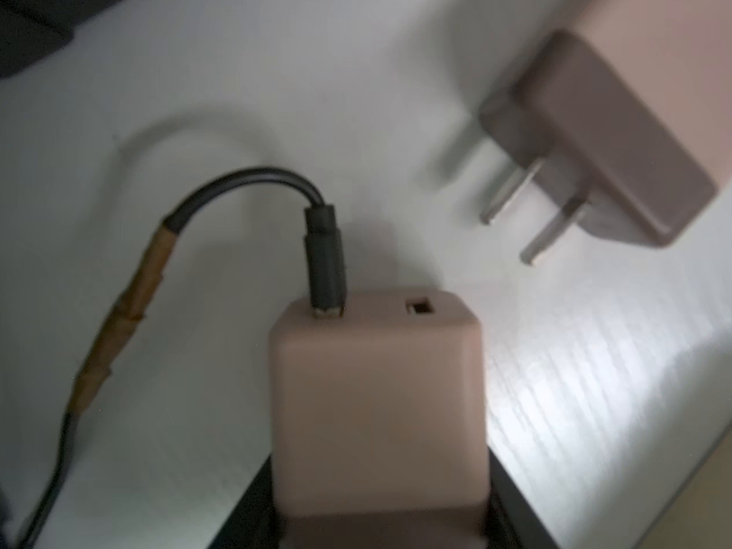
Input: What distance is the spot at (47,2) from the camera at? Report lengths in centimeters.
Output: Around 6.6 centimeters
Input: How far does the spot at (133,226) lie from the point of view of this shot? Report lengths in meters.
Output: Around 0.085 meters
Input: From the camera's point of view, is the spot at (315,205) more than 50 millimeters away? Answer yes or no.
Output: Yes
